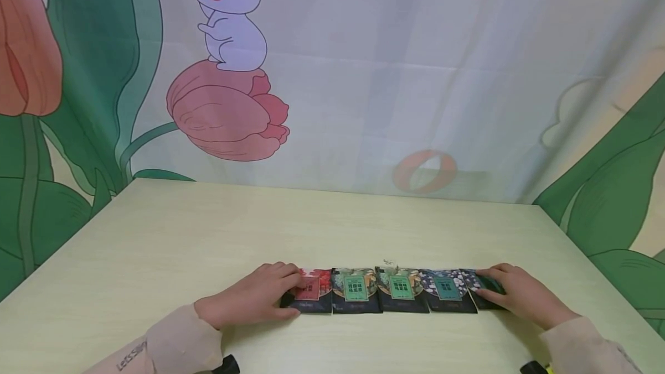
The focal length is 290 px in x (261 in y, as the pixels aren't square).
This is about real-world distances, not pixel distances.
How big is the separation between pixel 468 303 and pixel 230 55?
0.617m

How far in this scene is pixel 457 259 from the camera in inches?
21.42

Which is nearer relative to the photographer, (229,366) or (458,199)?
(229,366)

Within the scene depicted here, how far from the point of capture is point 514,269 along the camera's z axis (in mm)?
464

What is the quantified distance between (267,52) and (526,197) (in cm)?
71.0

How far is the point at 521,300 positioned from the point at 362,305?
228 mm

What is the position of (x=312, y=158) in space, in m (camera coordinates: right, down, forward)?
(-0.044, -0.070, 0.634)

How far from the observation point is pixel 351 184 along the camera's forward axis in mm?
678

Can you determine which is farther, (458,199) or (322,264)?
(458,199)

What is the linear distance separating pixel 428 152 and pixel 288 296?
42.7 cm

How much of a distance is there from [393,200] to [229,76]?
1.493 ft

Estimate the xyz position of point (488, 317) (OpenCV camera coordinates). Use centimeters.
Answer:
(24.7, 23.0, 44.8)

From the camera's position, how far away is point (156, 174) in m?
0.686

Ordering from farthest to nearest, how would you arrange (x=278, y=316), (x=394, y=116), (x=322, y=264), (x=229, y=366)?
(x=394, y=116), (x=322, y=264), (x=278, y=316), (x=229, y=366)

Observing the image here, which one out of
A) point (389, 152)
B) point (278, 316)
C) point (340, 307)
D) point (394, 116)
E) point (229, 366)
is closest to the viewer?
point (229, 366)

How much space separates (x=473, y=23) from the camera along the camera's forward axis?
1.521ft

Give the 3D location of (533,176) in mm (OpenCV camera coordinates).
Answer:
(480, -27, 674)

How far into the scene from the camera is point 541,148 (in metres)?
0.614

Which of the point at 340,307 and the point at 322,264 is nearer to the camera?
the point at 340,307

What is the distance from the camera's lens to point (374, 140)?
0.601 m

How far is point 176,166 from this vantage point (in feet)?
2.186

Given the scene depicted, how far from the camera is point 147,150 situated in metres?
0.642

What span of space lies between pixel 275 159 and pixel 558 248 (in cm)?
64.5
